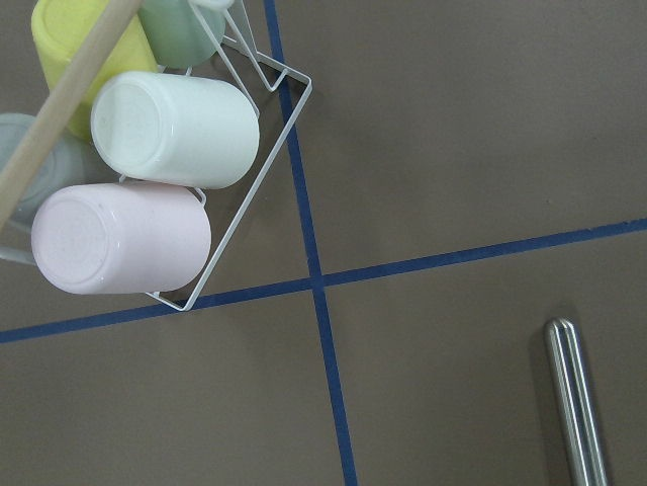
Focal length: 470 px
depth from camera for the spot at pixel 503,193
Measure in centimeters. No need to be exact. 40
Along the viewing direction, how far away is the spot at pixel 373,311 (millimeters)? 390
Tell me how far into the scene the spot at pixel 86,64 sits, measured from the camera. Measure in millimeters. 246
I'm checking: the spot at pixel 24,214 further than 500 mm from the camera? No
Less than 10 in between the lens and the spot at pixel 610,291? No
